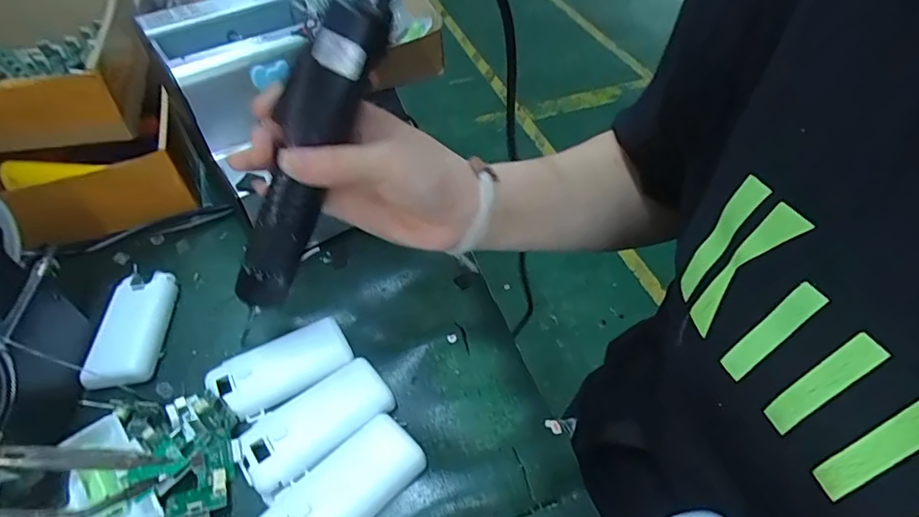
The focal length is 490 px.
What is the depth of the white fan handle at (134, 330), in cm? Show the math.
Edges: (156, 271), (111, 387)
Real size ≈ 9.1 cm
Apparent size = √((156 - 111)² + (387 - 271)²) = 124 px
Depth = focal length × real size / apparent size = 490 × 9.1 / 124 = 36.0 cm
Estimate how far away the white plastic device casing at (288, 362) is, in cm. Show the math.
Edges: (207, 390), (340, 326)
Real size ≈ 10.0 cm
Apparent size = √((340 - 207)² + (390 - 326)²) = 148 px
Depth = focal length × real size / apparent size = 490 × 10.0 / 148 = 33.1 cm
